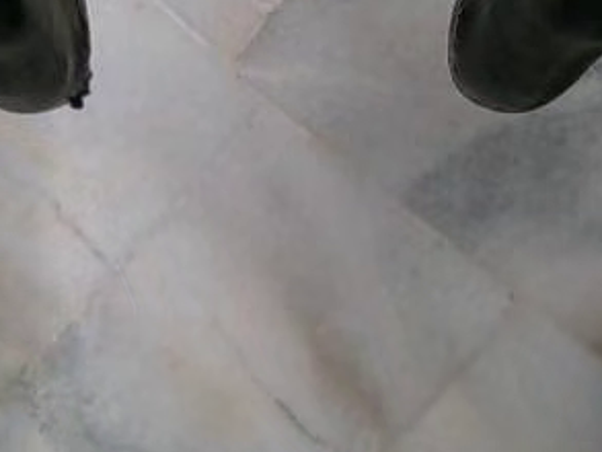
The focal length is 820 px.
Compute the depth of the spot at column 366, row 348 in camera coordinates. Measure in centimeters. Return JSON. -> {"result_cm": 69.3}
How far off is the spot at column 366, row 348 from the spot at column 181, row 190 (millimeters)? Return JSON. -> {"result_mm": 201}
